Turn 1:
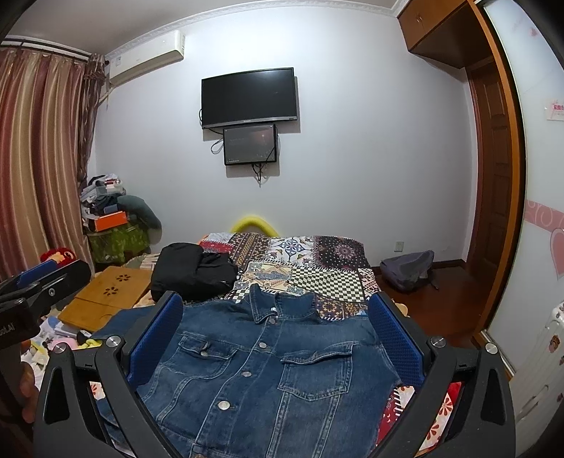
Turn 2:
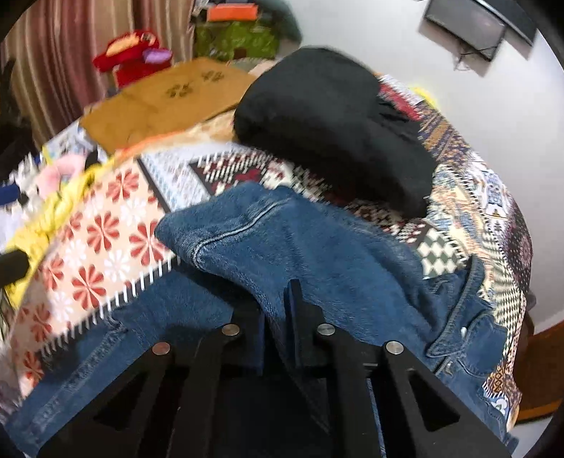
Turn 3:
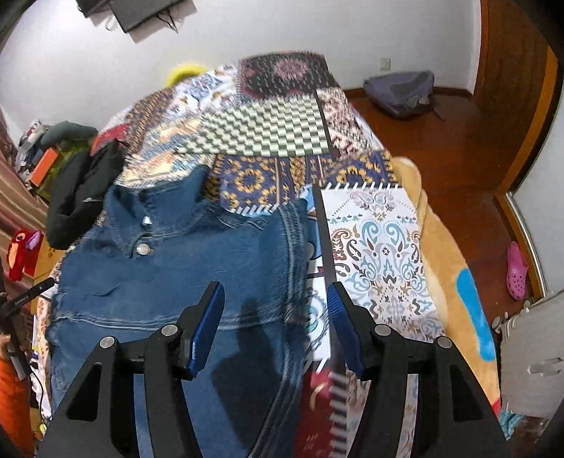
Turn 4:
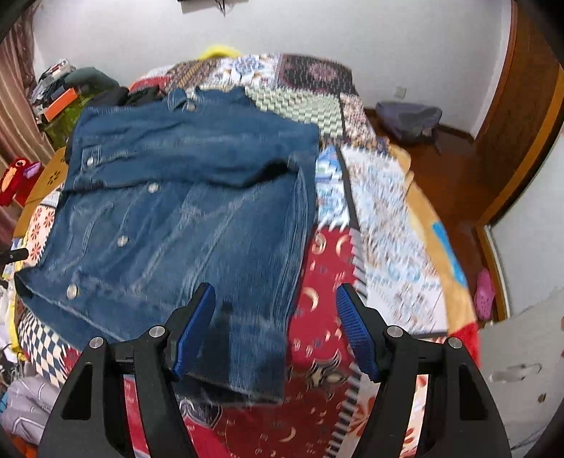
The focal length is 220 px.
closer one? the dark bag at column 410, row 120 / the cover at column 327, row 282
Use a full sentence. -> In this photo, of the dark bag at column 410, row 120 and the cover at column 327, row 282, the one closer to the camera is the cover.
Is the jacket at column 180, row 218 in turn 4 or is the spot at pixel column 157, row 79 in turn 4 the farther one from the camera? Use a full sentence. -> Comparing the jacket at column 180, row 218 in turn 4 with the spot at pixel column 157, row 79 in turn 4, the object at greater depth is the spot at pixel column 157, row 79 in turn 4.
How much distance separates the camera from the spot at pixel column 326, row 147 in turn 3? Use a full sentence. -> The image puts the spot at pixel column 326, row 147 in turn 3 at a depth of 0.35 m.
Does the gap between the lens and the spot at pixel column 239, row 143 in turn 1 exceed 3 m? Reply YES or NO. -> NO
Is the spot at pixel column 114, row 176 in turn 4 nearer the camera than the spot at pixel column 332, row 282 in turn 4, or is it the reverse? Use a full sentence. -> Of the spot at pixel column 332, row 282 in turn 4 and the spot at pixel column 114, row 176 in turn 4, the one nearer the lens is the spot at pixel column 332, row 282 in turn 4.
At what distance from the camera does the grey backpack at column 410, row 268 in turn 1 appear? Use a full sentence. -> From the lens, the grey backpack at column 410, row 268 in turn 1 is about 1.42 m away.
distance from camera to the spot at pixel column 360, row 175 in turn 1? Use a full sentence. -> The depth of the spot at pixel column 360, row 175 in turn 1 is 1.56 m.
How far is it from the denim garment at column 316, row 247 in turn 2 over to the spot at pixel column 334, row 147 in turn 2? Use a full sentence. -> The vector from the denim garment at column 316, row 247 in turn 2 to the spot at pixel column 334, row 147 in turn 2 has a length of 0.10 m.
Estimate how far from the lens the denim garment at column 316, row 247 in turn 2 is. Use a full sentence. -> The scene depth at the denim garment at column 316, row 247 in turn 2 is 0.15 m.
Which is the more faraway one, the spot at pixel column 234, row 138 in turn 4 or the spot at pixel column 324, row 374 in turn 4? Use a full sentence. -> When the spot at pixel column 234, row 138 in turn 4 and the spot at pixel column 324, row 374 in turn 4 are compared by camera distance, the farther is the spot at pixel column 234, row 138 in turn 4.
